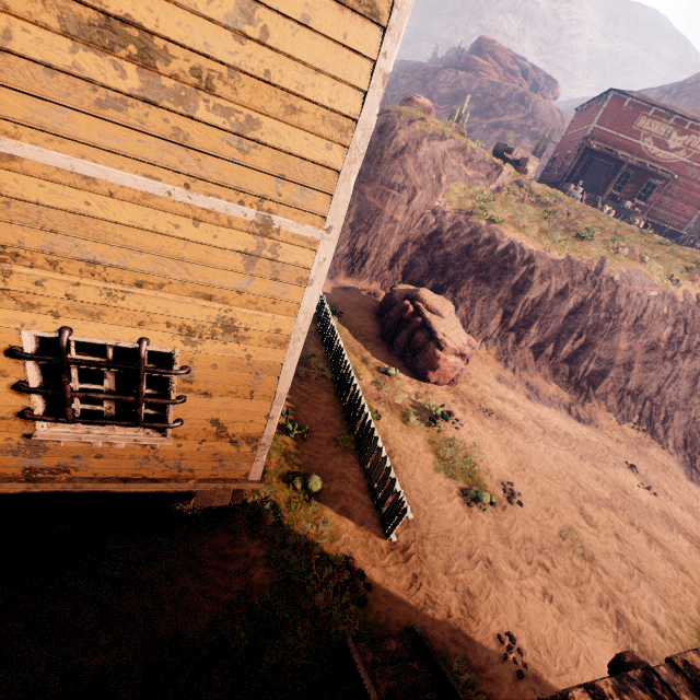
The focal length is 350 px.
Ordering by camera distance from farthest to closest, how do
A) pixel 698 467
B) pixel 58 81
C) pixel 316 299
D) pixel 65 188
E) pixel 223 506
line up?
pixel 698 467 → pixel 223 506 → pixel 316 299 → pixel 65 188 → pixel 58 81

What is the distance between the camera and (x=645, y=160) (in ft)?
82.2

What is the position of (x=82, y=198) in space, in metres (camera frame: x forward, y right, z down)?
(2.94, -2.25, -1.27)

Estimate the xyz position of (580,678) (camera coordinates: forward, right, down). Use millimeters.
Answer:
(5699, 3749, 5352)

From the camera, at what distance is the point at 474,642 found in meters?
5.63

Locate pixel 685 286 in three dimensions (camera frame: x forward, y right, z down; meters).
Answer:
(15.77, 15.11, -2.88)

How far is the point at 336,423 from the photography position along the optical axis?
8.71 meters

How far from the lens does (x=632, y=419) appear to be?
14.0 m

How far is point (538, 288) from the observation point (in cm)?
1556

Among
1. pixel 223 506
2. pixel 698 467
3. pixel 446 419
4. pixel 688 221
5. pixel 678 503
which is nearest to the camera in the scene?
pixel 223 506

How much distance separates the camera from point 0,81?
8.00ft

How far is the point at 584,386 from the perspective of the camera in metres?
14.8

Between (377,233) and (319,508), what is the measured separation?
49.3ft

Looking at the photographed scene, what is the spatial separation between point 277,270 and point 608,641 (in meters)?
8.68

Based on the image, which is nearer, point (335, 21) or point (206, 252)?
point (335, 21)

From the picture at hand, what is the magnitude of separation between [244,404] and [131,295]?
1878 millimetres

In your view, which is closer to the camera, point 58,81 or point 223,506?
point 58,81

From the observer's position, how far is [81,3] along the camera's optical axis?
7.64 feet

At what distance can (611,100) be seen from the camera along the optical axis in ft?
80.6

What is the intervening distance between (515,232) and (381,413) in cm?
1302

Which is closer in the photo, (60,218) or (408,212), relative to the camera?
(60,218)

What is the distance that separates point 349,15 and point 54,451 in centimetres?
558

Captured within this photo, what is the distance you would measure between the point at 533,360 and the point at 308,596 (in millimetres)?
13680
